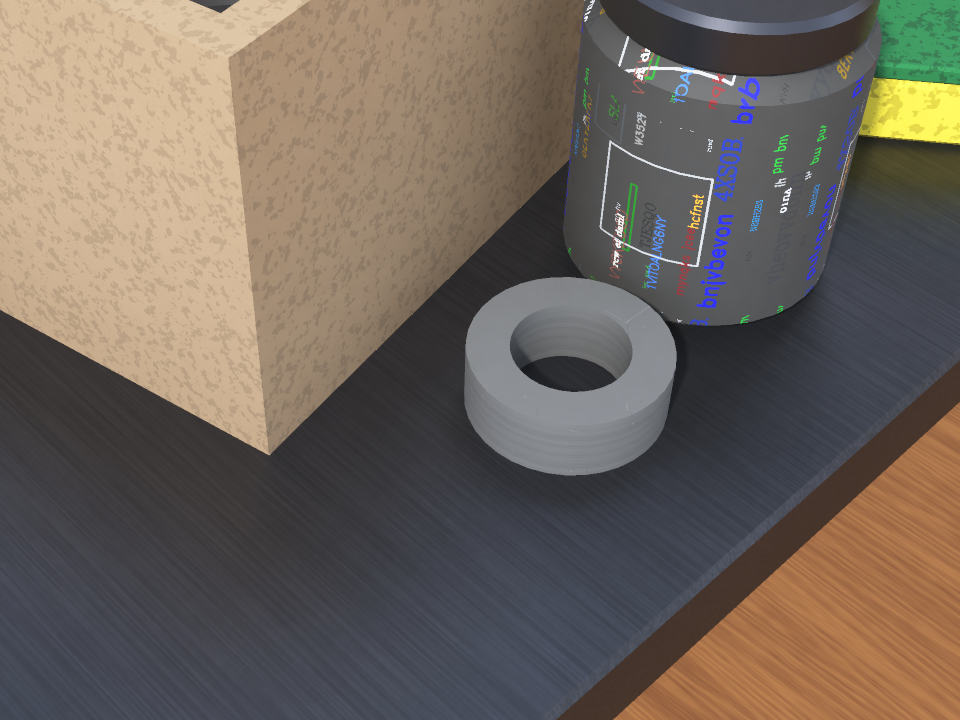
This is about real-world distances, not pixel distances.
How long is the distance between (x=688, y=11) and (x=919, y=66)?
0.471 feet

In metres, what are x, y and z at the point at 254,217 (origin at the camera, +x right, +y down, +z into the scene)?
(-0.050, -0.032, 0.331)

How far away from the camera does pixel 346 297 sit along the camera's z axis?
1.259 ft

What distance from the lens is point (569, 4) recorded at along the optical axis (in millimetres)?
427

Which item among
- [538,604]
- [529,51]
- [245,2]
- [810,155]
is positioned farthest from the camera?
[529,51]

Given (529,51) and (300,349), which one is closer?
(300,349)

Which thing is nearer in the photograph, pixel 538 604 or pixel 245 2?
pixel 245 2

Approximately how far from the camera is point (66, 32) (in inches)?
12.72

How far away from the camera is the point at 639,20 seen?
1.191ft

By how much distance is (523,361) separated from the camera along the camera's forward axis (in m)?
0.407

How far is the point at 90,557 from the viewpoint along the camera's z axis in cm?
35.8

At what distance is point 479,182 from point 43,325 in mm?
127

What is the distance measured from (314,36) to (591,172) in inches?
4.18

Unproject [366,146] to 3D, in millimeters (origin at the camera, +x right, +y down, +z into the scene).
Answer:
(-27, -52, 360)

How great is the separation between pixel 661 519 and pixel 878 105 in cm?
18.1

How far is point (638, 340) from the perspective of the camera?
39.0 cm

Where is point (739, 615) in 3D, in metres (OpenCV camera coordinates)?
(0.218, 0.214, 1.249)

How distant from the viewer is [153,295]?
36.8 centimetres

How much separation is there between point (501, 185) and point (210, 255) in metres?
0.120

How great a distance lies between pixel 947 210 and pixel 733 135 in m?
0.126

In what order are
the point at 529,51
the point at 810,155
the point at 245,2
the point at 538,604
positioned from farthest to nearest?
the point at 529,51, the point at 810,155, the point at 538,604, the point at 245,2

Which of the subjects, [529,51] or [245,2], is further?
[529,51]

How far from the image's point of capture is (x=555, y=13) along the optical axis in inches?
16.59
